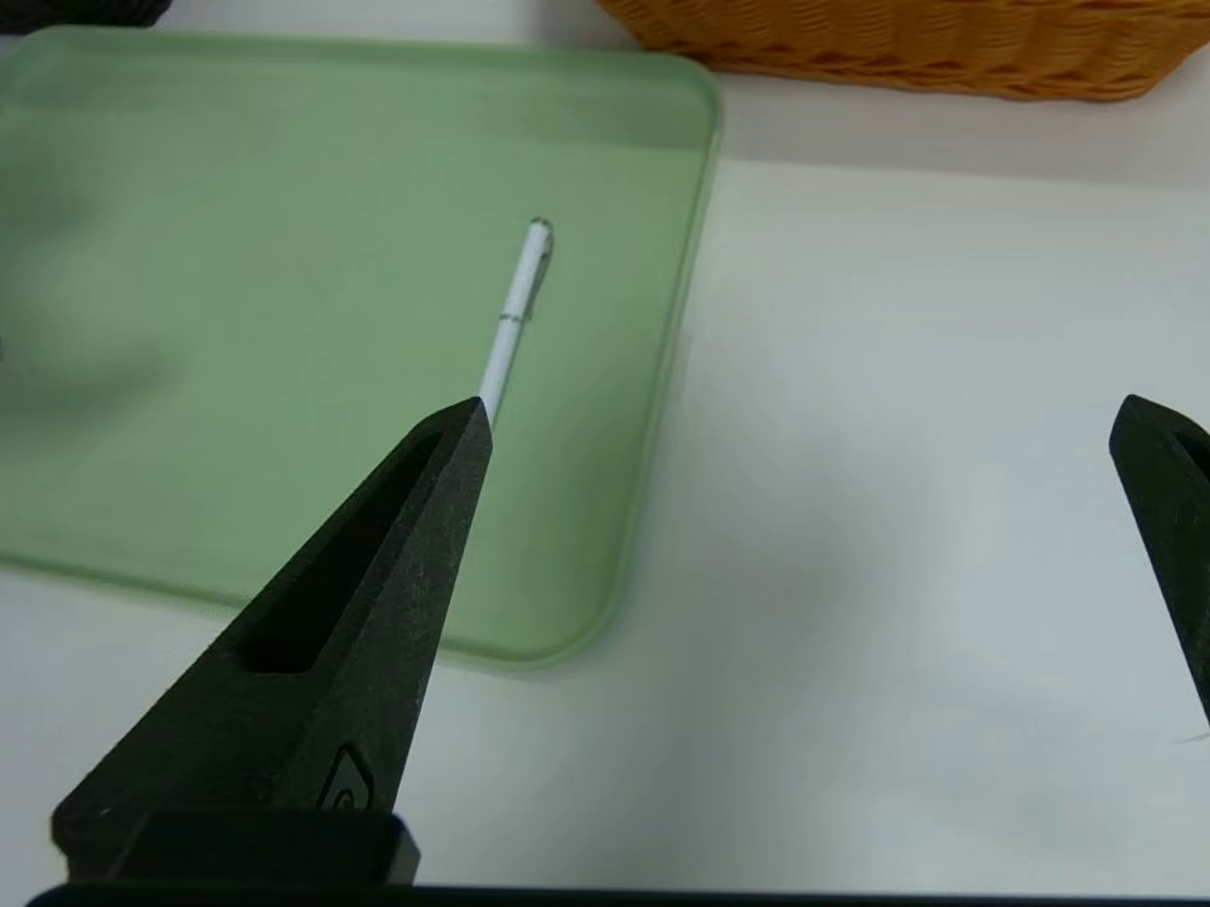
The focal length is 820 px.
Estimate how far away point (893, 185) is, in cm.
34.2
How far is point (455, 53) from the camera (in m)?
0.385
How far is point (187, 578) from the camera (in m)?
0.321
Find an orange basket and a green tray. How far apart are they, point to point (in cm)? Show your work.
Orange basket: at (1020, 48), depth ≈ 30.6 cm
Green tray: at (224, 212), depth ≈ 37.9 cm
Offset in the image plane ≈ 34.8 cm
Depth offset = 37.9 - 30.6 = 7.3 cm
Straight-line distance = sqrt(offset in the image plane^2 + depth offset^2) = sqrt(34.8^2 + 7.3^2) = 35.6 cm
